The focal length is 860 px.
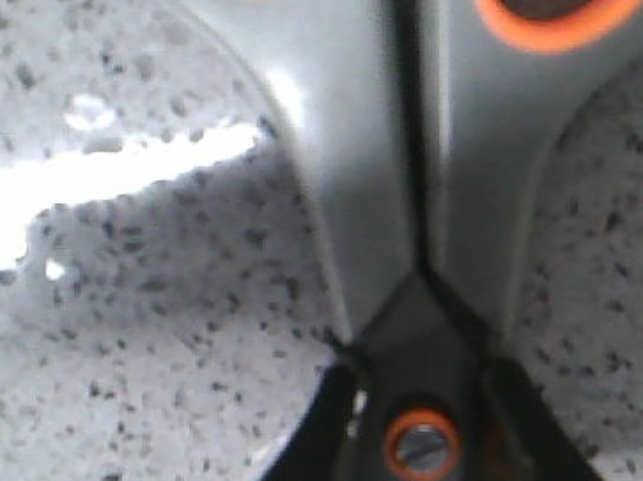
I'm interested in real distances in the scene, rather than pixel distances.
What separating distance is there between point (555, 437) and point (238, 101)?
0.06 metres

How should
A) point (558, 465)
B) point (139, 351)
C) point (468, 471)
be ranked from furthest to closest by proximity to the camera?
1. point (139, 351)
2. point (468, 471)
3. point (558, 465)

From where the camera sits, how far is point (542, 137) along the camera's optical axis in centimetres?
9.3

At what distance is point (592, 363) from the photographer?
12.3cm

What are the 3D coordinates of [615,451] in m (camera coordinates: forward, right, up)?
(0.128, 0.044, -0.032)

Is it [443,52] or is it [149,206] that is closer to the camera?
[443,52]

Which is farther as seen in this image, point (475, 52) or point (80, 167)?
point (80, 167)

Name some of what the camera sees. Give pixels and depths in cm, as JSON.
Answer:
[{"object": "scissors", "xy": [411, 142], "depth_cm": 9.9}]

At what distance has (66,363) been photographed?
0.422 feet

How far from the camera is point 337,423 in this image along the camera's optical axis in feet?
0.30

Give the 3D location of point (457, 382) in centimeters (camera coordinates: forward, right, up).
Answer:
(10.2, 1.6, -1.7)

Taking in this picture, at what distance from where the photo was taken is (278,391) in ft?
0.42

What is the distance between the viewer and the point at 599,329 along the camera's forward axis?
0.12 metres

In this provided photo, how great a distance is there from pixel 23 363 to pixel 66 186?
0.03m

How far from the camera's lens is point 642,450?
0.418 feet

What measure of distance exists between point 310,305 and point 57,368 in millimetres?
37

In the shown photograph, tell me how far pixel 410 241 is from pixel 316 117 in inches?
0.70

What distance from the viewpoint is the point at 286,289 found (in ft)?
0.40
